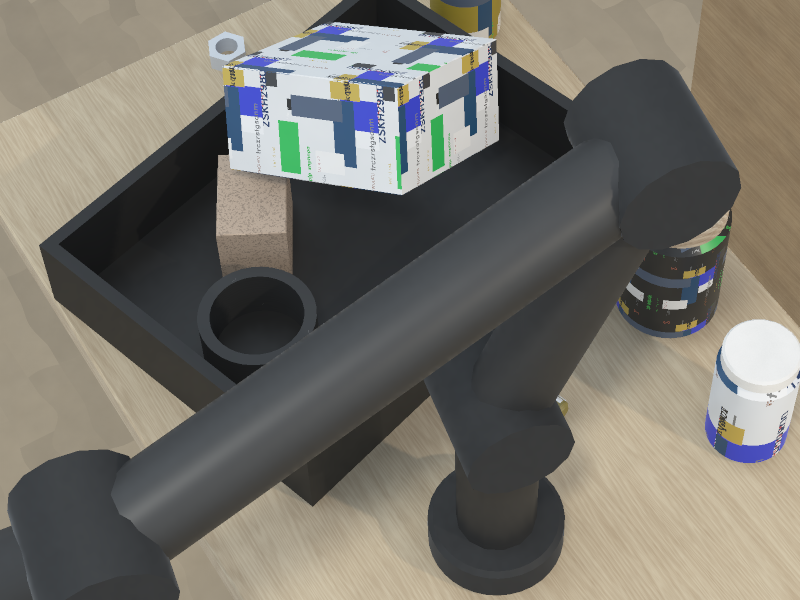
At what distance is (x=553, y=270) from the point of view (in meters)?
1.19

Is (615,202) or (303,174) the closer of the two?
(615,202)

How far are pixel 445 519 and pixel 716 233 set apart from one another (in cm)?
30.2

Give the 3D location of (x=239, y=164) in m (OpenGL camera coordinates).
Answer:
(-0.130, 0.110, -1.636)

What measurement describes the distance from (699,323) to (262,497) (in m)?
0.38

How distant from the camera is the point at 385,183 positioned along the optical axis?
156.6cm

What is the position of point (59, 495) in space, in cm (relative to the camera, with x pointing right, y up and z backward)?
(-19.0, -10.9, -112.9)

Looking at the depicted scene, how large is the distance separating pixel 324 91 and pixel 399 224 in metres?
0.19

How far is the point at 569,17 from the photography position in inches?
120.73

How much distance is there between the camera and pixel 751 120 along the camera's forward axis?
2321mm

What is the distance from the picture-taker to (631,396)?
1617 mm

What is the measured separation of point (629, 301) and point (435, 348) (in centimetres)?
48.9

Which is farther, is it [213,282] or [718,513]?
[213,282]

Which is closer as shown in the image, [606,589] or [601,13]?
[606,589]

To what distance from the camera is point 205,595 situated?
251.9 cm

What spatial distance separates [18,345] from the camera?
2.75 m

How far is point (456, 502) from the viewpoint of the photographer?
150.0 centimetres

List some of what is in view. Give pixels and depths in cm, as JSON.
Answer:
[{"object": "box", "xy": [362, 106], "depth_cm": 155.3}]
